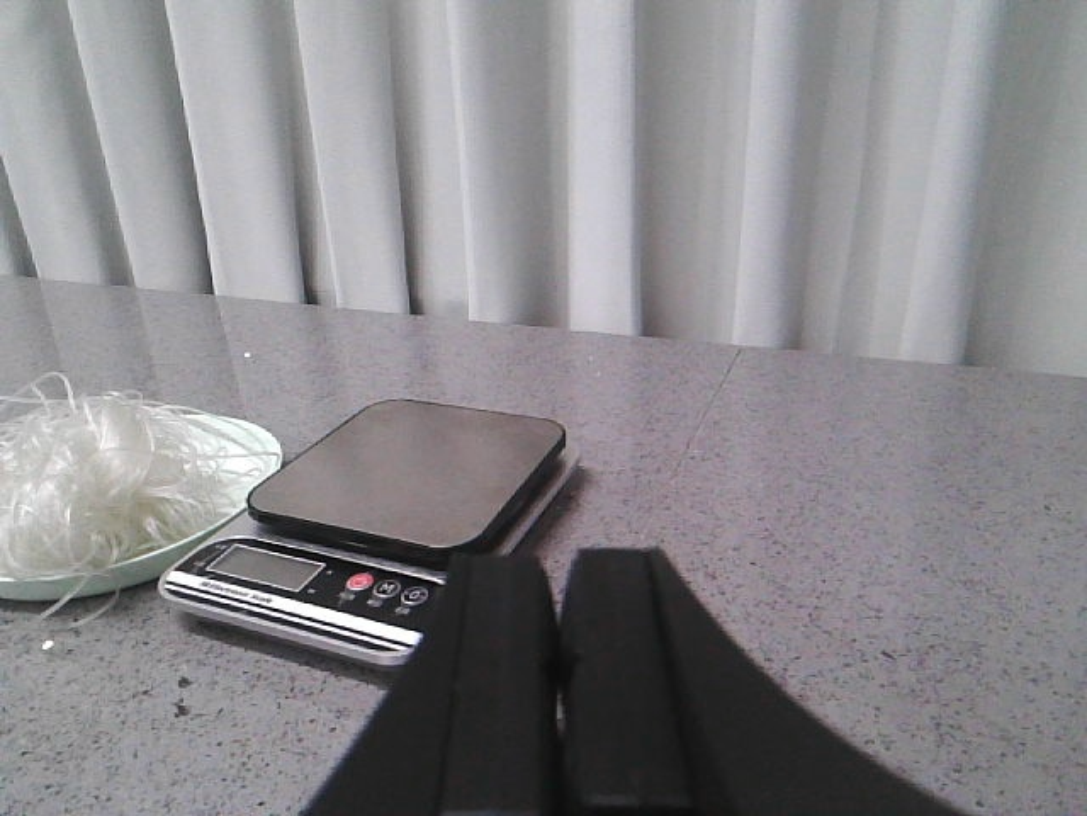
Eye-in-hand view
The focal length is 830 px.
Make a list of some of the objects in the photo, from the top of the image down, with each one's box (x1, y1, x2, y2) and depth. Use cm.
1. white curtain: [0, 0, 1087, 374], 63.4 cm
2. white noodle bundle: [0, 372, 277, 578], 40.5 cm
3. black digital scale: [158, 400, 577, 666], 40.7 cm
4. light green plate: [0, 415, 282, 600], 41.5 cm

